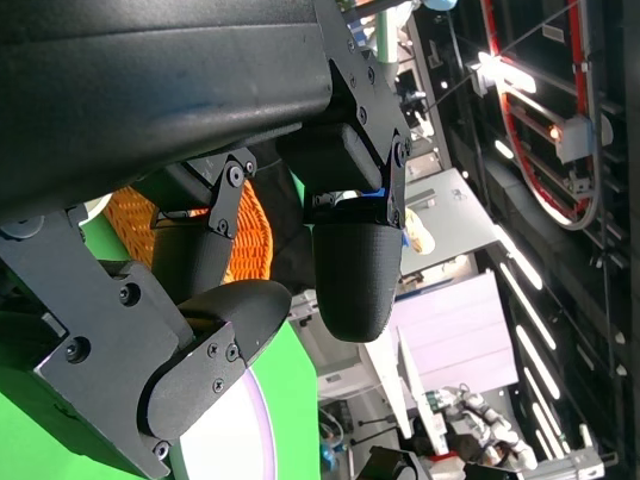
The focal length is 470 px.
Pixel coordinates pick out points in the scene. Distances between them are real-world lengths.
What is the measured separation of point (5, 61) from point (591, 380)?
18.593ft

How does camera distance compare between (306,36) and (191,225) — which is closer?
(306,36)

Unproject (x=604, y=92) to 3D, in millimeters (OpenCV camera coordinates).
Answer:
(1900, -987, 3000)

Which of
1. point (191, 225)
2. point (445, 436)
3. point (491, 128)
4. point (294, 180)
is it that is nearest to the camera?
point (191, 225)

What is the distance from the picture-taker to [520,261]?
184.08 inches

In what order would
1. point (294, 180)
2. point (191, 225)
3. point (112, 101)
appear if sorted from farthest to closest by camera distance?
1. point (294, 180)
2. point (191, 225)
3. point (112, 101)

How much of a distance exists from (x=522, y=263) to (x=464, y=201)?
3.356 metres

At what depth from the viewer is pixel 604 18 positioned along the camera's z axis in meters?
2.789

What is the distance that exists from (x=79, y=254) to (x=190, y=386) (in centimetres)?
3.4

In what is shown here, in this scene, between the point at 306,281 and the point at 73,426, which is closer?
the point at 73,426

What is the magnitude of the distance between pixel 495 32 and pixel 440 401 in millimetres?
3259

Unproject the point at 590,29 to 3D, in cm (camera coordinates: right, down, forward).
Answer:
(169.7, -132.5, 282.0)

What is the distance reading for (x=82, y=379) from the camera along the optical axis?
2.83 inches

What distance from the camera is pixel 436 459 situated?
8.892 ft

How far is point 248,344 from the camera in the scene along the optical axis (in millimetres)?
108

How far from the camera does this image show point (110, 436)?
0.076 metres

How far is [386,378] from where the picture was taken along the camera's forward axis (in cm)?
152.0

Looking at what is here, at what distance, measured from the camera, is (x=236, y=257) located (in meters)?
0.582

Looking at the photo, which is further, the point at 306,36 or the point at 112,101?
the point at 306,36

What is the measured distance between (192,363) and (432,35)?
15.889ft

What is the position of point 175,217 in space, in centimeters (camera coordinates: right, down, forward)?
(-4.2, -0.7, 13.9)

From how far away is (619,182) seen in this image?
10.620 ft

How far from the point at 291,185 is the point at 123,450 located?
0.992m
